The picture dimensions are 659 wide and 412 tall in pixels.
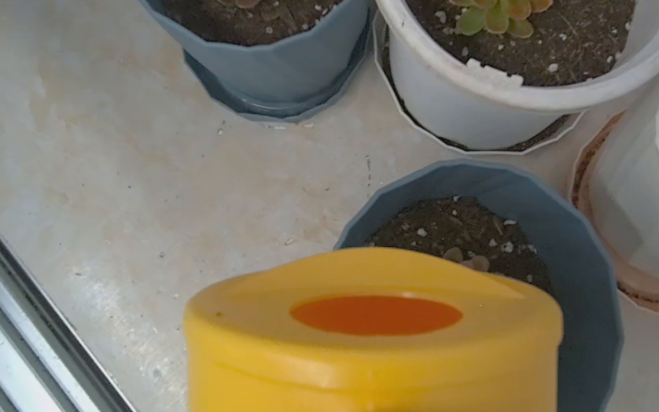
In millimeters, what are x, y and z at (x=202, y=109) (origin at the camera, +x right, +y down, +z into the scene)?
(-90, -65, 392)

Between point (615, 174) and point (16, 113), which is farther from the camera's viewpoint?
point (16, 113)

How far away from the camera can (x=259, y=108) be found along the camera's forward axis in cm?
38.1

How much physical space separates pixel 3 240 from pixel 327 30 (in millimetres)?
283

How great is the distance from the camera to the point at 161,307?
0.376m

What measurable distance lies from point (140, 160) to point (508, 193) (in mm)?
261

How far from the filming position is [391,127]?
0.377 m

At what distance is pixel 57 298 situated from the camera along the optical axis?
1.257 feet

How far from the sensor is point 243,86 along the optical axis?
34.5cm

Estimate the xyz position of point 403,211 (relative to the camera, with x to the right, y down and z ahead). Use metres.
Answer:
(0.041, 0.003, 0.284)

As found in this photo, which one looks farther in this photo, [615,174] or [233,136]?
[233,136]

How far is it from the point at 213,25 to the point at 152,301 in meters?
0.183

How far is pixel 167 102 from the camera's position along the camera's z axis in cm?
39.5

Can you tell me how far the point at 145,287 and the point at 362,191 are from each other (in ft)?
0.532

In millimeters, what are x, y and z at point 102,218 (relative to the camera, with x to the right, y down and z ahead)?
(-157, 8, 388)

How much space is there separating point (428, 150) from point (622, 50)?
0.460 feet

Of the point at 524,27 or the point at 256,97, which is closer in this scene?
the point at 524,27

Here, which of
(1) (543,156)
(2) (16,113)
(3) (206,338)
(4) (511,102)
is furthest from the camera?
(2) (16,113)

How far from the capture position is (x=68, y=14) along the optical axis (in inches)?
16.18

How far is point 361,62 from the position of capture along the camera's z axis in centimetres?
37.1

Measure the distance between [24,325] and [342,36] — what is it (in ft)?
0.921

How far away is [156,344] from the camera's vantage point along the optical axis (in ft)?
1.226

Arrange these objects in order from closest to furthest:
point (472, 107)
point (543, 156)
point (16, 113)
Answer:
point (472, 107) → point (543, 156) → point (16, 113)
